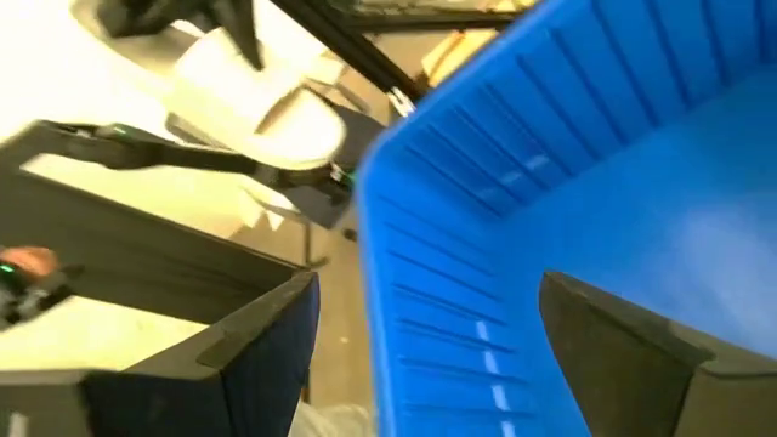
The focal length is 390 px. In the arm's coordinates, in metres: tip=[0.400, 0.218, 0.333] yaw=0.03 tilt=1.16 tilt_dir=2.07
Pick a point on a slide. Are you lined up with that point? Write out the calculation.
Slide: at (249, 90)
Spot straight below the gripper: (714, 413)
Offset right in the image ≈ -0.152 m
Offset up in the image ≈ 0.203 m
Image right, in the arm's axes = (cos(yaw), sin(yaw)) = (cos(0.03), sin(0.03)) = (1.000, 0.030)
Image up, in the arm's axes = (-sin(yaw), cos(yaw)) = (-0.030, 1.000)
Move = offset right × image right + offset up × image up = -0.152 × (1.000, 0.030) + 0.203 × (-0.030, 1.000) = (-0.158, 0.198) m
Target = tip + move = (0.400, 0.218) + (-0.158, 0.198) = (0.242, 0.416) m
Distance to move = √((-0.158)² + 0.198²) = 0.253 m
Lined up (within 0.02 m)? 0.253 ≥ 0.02, so no
